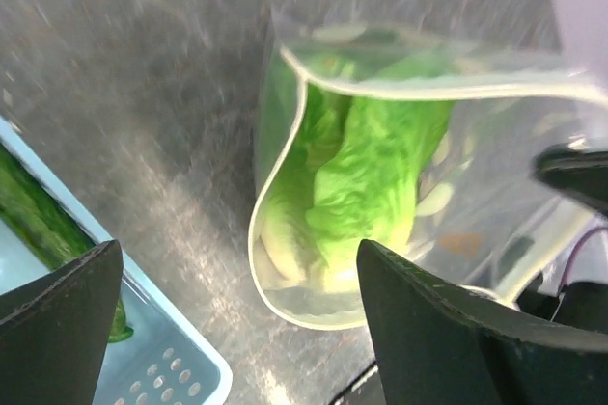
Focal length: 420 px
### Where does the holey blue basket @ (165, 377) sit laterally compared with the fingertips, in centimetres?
4.9 centimetres left

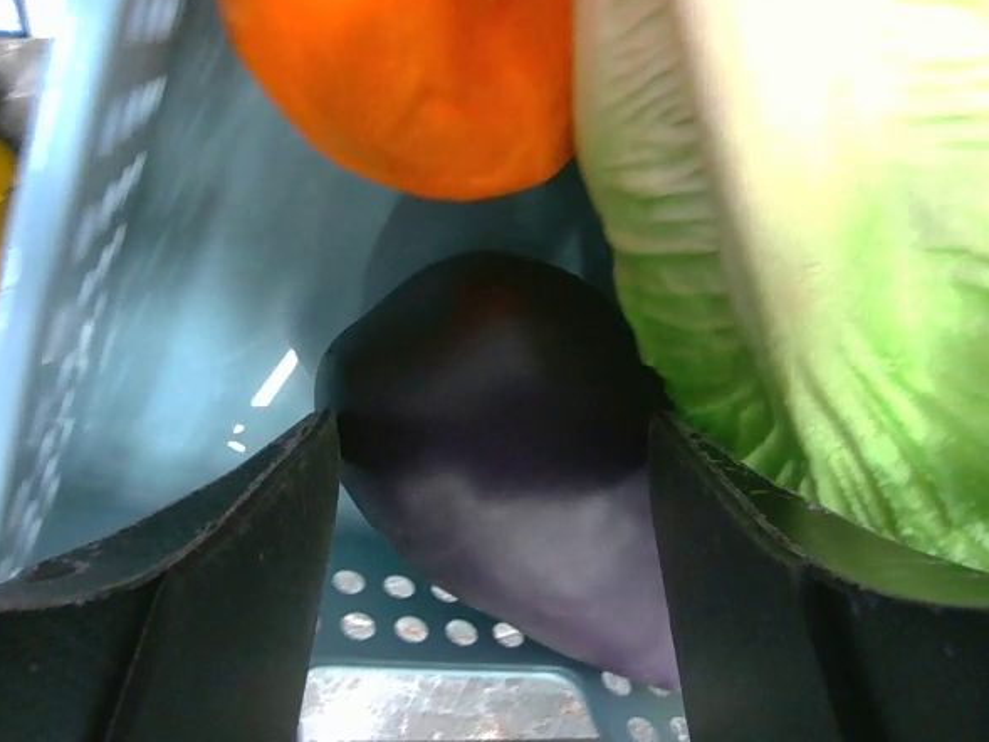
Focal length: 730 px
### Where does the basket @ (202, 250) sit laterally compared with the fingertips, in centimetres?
6.9 centimetres left

